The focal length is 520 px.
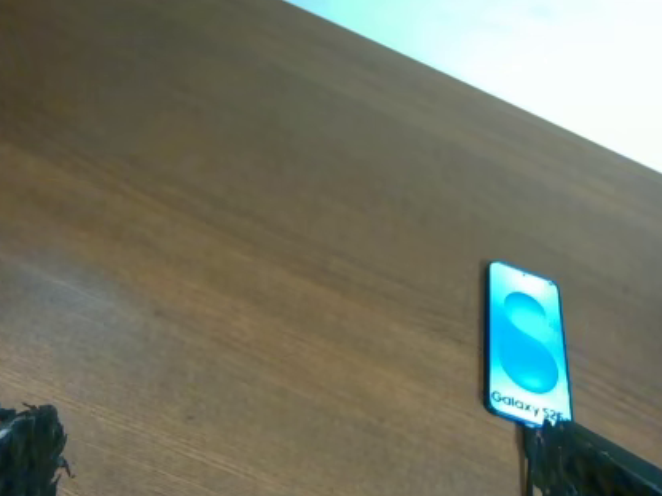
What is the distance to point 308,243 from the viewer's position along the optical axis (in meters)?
0.461

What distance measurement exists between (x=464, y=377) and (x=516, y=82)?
45.0cm

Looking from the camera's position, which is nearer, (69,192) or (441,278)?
(69,192)

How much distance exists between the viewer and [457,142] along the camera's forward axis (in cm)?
62.7

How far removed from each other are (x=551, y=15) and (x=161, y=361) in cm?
59.4

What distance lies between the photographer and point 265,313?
40.4cm

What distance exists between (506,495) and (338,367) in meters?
0.152

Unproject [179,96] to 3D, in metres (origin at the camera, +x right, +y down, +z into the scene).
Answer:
(-0.155, -0.154, 0.525)

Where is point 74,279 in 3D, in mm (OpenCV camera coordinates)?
(-188, 23, 369)

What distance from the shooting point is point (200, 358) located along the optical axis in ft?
1.196

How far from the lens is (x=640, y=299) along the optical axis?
0.559 meters

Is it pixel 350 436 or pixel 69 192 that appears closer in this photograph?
pixel 350 436

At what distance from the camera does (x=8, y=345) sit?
1.072 feet

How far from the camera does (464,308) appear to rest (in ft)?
1.551

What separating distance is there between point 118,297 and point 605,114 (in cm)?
65.2

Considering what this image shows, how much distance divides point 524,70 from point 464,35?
91 mm

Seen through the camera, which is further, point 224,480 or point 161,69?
point 161,69

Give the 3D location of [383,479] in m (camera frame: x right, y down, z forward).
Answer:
(0.036, 0.160, 0.354)

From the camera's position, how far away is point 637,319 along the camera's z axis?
537 mm

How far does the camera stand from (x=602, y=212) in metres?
0.635

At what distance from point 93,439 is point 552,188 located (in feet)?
1.820

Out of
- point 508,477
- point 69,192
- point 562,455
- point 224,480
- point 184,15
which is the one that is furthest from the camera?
point 184,15

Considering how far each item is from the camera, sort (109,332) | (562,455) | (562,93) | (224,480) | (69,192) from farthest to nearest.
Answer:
(562,93)
(69,192)
(109,332)
(224,480)
(562,455)
